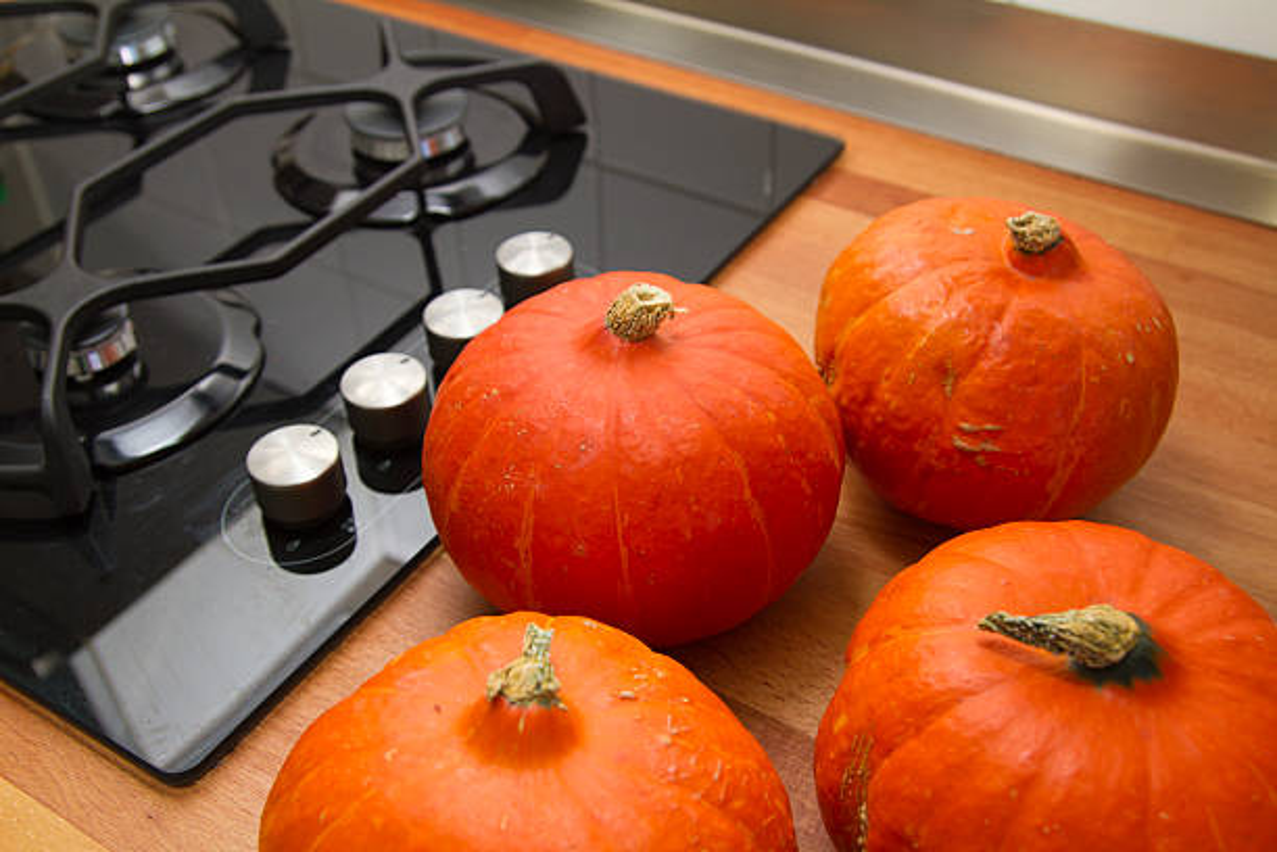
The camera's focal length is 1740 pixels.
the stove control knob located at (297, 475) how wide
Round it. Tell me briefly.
Roughly 4 cm.
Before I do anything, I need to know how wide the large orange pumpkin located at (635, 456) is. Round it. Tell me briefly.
Around 16 cm, I'd say.
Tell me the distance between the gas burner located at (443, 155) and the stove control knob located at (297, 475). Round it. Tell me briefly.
Around 29 cm.
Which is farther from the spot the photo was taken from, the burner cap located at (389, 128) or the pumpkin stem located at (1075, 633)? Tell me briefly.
the burner cap
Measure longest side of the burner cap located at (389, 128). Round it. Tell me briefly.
close to 6 cm
